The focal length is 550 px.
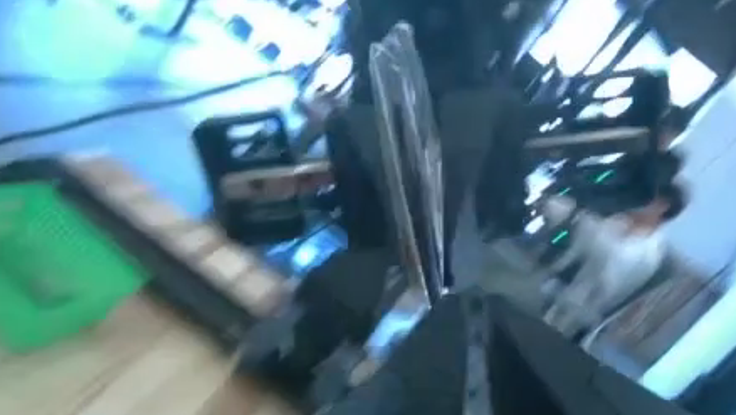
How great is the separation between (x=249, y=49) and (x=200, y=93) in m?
0.730

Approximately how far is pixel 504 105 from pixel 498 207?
0.039 meters

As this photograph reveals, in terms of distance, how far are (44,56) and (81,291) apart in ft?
10.274

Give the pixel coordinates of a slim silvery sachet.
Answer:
(405,135)

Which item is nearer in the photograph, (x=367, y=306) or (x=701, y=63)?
(x=367, y=306)

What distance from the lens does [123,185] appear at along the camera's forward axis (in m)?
0.762

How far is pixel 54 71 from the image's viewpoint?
3.072 m

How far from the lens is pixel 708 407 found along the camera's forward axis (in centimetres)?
49.6

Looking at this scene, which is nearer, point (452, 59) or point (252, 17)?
point (452, 59)

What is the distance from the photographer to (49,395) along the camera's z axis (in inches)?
17.77

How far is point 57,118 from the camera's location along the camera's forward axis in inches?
106.84

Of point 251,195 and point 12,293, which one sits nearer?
point 251,195

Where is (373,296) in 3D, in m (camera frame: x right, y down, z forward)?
(0.007, 0.091, 0.555)

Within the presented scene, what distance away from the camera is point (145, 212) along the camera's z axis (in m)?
0.740

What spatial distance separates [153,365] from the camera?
535 millimetres

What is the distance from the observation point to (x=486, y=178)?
0.200 metres

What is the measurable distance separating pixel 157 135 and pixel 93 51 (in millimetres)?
945

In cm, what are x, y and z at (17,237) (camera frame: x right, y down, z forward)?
(-33.8, 3.0, 56.8)
